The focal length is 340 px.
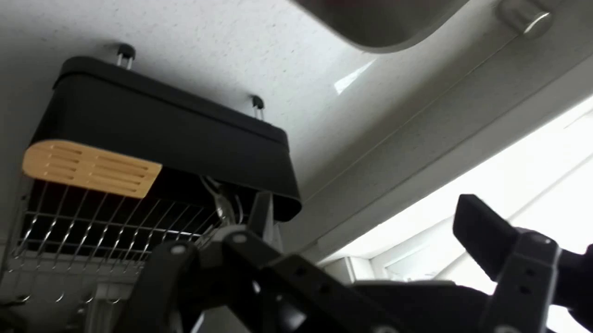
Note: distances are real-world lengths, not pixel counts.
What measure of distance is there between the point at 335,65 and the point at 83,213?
1.527ft

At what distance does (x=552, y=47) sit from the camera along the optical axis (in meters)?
0.50

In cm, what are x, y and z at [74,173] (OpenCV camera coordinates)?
(-21.6, 0.5, 32.8)

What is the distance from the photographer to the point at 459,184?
56.0 centimetres

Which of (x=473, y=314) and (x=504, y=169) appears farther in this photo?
(x=504, y=169)

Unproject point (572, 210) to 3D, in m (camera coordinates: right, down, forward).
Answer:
(0.440, 0.068, 0.547)

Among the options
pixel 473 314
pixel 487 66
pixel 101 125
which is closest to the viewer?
pixel 473 314

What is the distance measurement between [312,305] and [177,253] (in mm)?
47

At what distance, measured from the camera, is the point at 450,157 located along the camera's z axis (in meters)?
0.57

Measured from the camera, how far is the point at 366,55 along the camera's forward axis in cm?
51.9

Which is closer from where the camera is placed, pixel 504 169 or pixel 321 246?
pixel 504 169

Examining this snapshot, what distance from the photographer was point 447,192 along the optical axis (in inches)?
22.53

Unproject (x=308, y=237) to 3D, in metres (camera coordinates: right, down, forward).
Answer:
(0.022, 0.160, 0.779)

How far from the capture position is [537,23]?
46.7 cm

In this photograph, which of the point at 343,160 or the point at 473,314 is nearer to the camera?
the point at 473,314

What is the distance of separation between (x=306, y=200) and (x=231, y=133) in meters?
0.40

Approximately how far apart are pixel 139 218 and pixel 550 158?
692 mm

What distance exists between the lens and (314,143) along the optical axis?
66.2 cm

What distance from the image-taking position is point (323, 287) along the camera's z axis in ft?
0.28

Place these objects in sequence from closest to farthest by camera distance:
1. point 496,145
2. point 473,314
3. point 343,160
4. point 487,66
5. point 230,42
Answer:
point 473,314, point 230,42, point 496,145, point 487,66, point 343,160

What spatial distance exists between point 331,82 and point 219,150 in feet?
0.77

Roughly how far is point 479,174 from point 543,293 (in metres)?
0.52

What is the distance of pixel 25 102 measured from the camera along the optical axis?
0.47 metres
